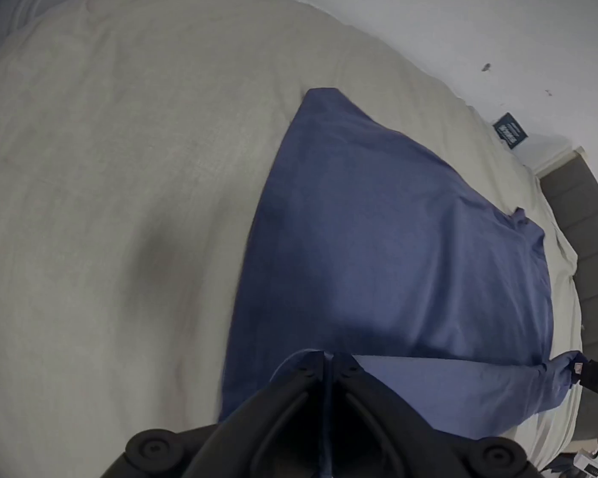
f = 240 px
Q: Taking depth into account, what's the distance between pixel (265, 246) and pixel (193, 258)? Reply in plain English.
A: Estimated: 51mm.
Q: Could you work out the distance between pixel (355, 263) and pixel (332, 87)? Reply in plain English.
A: The distance is about 255mm.
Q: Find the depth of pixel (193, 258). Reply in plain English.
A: 154mm from the camera.
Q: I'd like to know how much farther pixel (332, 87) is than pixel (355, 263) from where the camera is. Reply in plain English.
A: That's about 102mm.
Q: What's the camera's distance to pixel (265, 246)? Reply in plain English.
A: 173mm or so.
